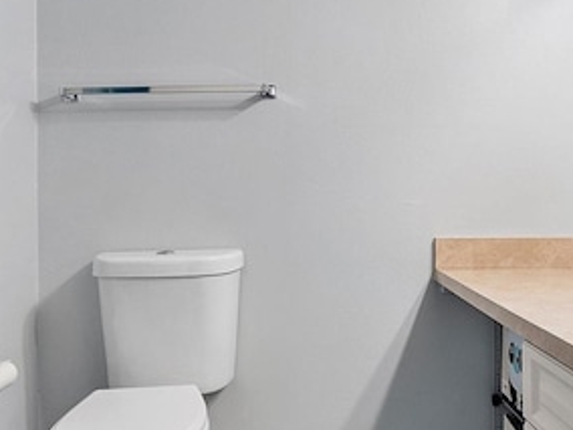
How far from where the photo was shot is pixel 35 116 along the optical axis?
6.32ft

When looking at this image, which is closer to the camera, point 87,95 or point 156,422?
point 156,422

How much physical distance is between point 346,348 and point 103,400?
0.72 meters

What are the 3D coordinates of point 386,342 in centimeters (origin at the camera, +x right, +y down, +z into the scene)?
(31, 39, 190)

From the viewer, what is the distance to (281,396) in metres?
1.91

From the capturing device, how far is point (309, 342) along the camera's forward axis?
1905mm

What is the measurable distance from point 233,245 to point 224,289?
181 millimetres

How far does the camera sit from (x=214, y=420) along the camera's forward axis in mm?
1920

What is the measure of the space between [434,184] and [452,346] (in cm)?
50

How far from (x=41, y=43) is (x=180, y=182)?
0.60 meters

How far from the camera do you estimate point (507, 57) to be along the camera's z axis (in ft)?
6.11

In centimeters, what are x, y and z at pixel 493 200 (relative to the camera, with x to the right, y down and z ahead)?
(64, -4, 187)

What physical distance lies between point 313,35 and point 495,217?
31.1 inches

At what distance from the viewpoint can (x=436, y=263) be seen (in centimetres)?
186

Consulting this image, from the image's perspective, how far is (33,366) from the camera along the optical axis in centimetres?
192

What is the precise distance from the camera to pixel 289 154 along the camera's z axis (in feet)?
6.22

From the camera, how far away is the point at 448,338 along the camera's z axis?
1895 millimetres

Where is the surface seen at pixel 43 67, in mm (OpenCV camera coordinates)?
(-741, -452, 1932)

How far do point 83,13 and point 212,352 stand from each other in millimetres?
1100

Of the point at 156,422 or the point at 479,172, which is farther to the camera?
the point at 479,172
